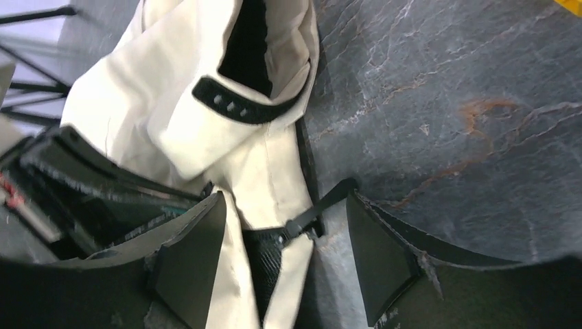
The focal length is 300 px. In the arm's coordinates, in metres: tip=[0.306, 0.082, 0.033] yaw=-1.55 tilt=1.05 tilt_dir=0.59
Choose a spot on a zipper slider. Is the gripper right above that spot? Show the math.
Zipper slider: pixel (298, 225)
Where the gripper would land: (320, 192)
Offset right in the picture ≈ -0.008 m
Offset up in the picture ≈ -0.019 m
Picture right, in the arm's axes = (cos(yaw), sin(yaw)) = (cos(-1.55), sin(-1.55)) = (0.021, -1.000)
Picture up, in the arm's axes = (-sin(yaw), cos(yaw)) = (1.000, 0.021)
Move = offset right × picture right + offset up × picture up = -0.008 × (0.021, -1.000) + (-0.019) × (1.000, 0.021) = (-0.019, 0.008) m
Target = tip + move = (0.306, 0.082) + (-0.019, 0.008) = (0.287, 0.090) m
Length of the move = √((-0.019)² + 0.008²) = 0.021 m
Lined up (within 0.02 m)? 0.021 ≥ 0.02, so no
